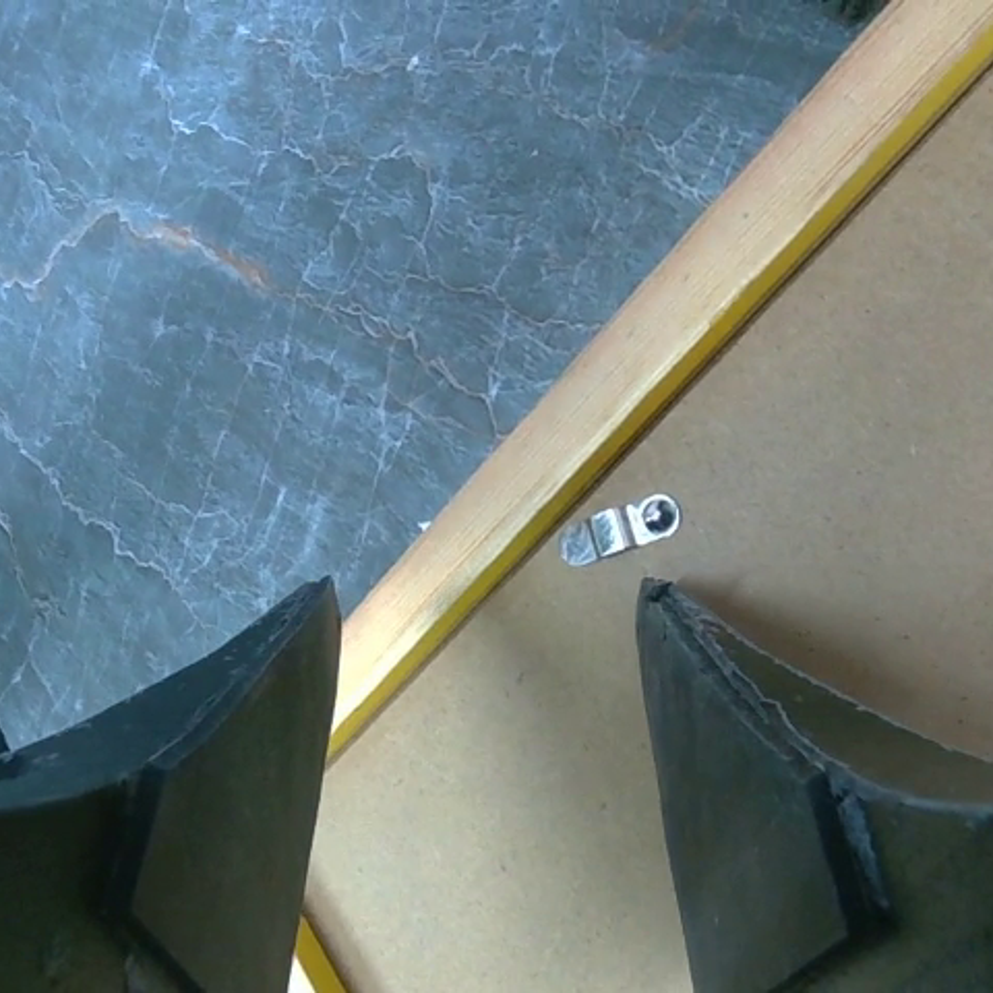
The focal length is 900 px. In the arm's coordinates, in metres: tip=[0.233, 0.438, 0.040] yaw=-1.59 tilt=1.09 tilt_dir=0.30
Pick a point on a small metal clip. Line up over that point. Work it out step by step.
Small metal clip: pixel (623, 530)
Spot straight below the gripper: (543, 599)
Gap right in the picture: about 0.017 m
Gap up in the picture: about 0.012 m
Picture right, in the arm's axes = (cos(yaw), sin(yaw)) = (cos(-1.59), sin(-1.59)) = (-0.019, -1.000)
Picture up, in the arm's axes = (-sin(yaw), cos(yaw)) = (1.000, -0.019)
Move = gap right * picture right + gap up * picture up = 0.017 * (-0.019, -1.000) + 0.012 * (1.000, -0.019) = (0.012, -0.017) m
Target = tip + move = (0.233, 0.438) + (0.012, -0.017) = (0.245, 0.421) m
Distance to move = sqrt(0.012^2 + (-0.017)^2) = 0.021 m
Lined up before the move (within 0.02 m)? 0.021 >= 0.02, so no
